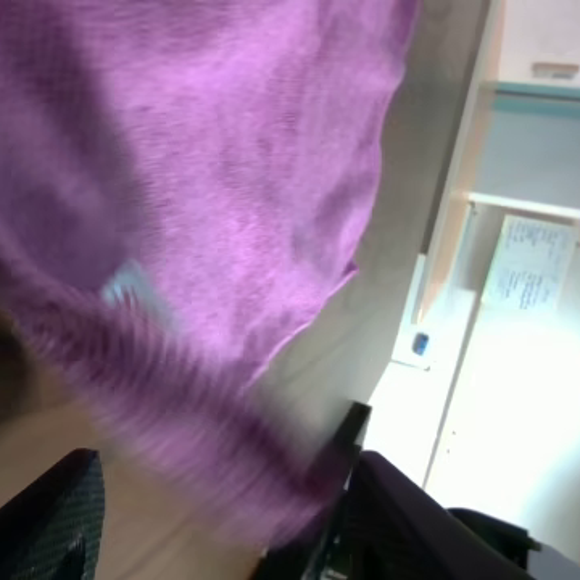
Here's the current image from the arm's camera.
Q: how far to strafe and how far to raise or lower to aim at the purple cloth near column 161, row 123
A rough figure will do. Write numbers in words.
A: left: thirteen millimetres / up: fifty-four millimetres
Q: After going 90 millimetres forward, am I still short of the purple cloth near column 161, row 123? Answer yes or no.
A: no
